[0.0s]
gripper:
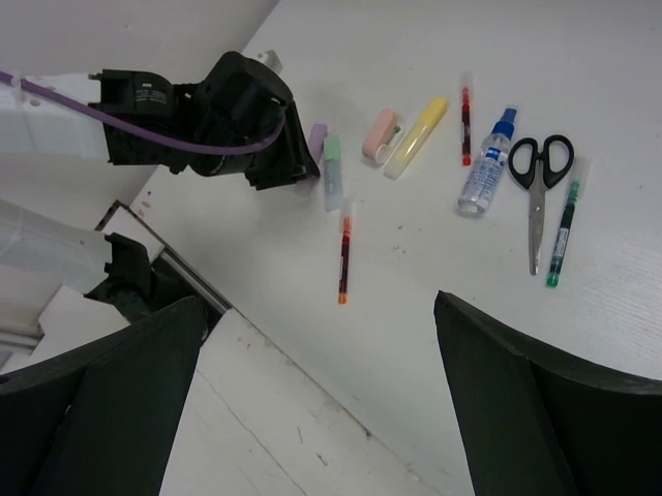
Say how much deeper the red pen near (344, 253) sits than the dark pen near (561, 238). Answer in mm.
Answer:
~116 mm
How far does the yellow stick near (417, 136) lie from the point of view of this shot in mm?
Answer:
~516 mm
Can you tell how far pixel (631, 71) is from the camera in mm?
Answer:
~432 mm
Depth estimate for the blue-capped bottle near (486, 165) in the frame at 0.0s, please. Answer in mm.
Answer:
~438 mm
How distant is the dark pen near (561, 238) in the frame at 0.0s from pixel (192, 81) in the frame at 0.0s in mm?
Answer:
~725 mm
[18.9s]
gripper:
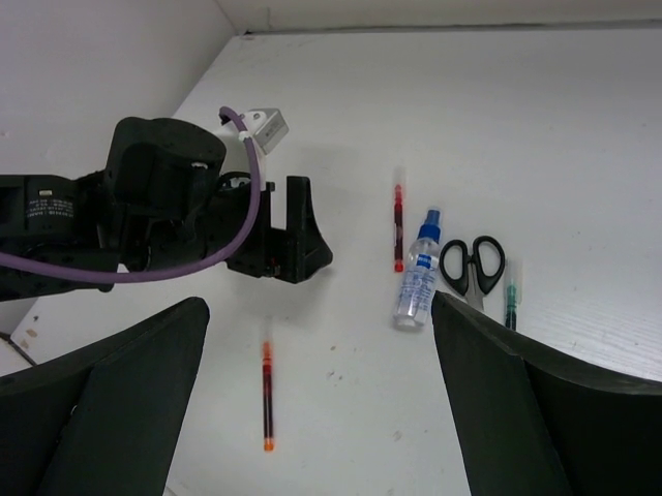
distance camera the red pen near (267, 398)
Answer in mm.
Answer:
~430 mm
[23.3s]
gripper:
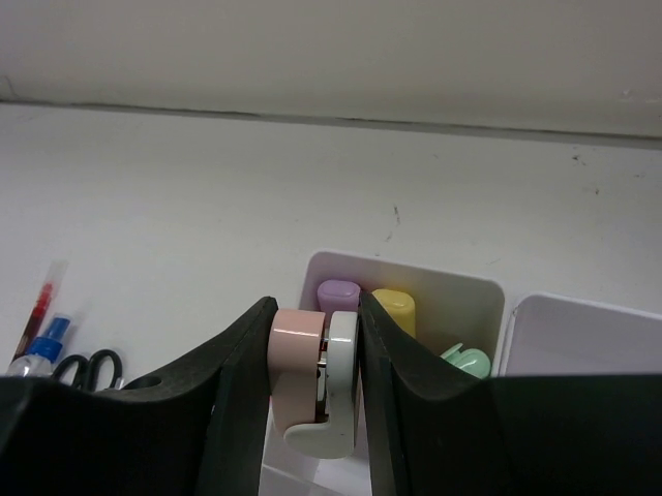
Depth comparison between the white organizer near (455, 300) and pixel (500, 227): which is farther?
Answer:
Pixel (500, 227)
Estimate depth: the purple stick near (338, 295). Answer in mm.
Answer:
~205 mm
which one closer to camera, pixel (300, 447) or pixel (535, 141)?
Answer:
Pixel (300, 447)
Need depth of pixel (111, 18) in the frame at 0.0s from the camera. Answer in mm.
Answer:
~672 mm
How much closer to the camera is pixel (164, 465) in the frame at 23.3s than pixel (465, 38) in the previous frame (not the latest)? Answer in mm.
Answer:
523 mm
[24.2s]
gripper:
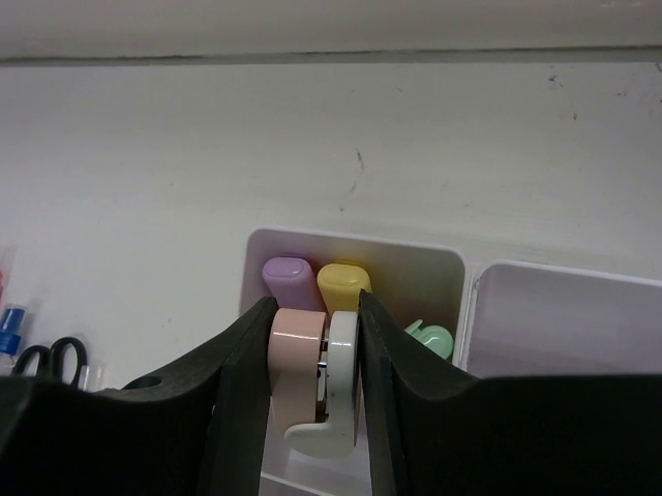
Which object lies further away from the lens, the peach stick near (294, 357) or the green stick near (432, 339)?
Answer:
The green stick
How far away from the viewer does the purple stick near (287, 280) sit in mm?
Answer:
~184 mm
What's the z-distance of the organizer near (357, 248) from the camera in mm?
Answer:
~171 mm
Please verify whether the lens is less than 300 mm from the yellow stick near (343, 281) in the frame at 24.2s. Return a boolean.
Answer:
True
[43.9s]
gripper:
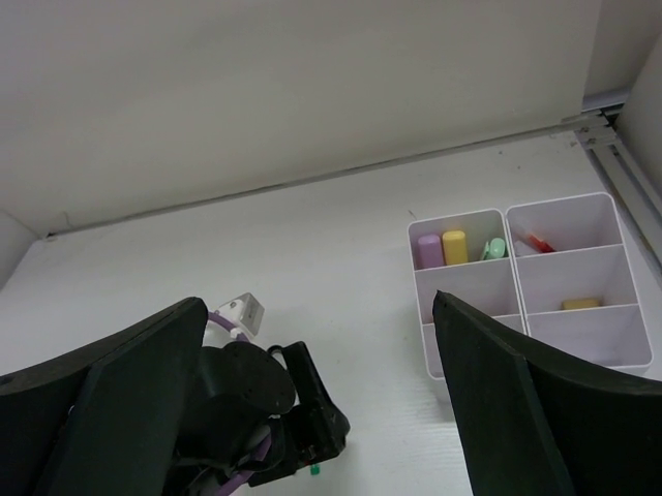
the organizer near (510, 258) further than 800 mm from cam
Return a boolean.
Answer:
False
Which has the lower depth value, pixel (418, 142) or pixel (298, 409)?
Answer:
Pixel (298, 409)
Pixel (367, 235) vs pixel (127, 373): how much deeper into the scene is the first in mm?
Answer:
~526 mm
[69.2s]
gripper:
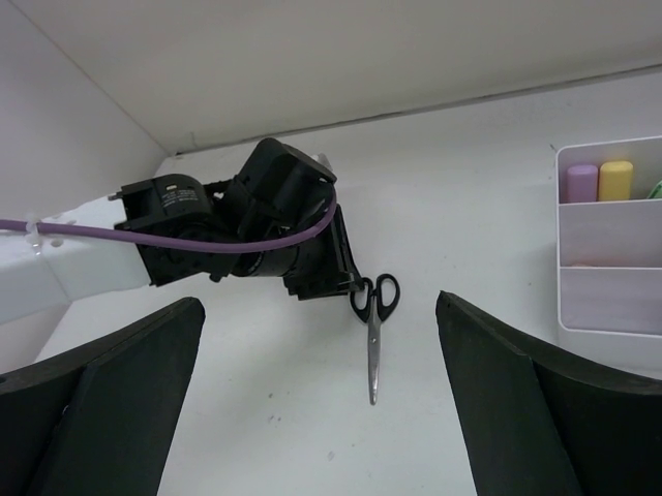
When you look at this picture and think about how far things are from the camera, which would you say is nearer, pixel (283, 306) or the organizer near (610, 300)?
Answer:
The organizer near (610, 300)
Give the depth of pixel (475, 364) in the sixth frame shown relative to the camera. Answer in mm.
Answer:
~111 mm
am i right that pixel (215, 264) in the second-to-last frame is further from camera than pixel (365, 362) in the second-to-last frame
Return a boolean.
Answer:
True
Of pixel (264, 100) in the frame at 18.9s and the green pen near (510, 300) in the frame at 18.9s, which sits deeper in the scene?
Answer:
Pixel (264, 100) in the frame at 18.9s
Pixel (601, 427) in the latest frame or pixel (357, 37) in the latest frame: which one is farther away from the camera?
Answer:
Pixel (357, 37) in the latest frame
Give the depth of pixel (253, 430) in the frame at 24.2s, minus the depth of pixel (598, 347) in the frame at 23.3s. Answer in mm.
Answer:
-72 mm
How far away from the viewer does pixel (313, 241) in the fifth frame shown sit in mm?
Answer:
~643 mm
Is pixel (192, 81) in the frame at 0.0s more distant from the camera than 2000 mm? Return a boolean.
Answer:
False
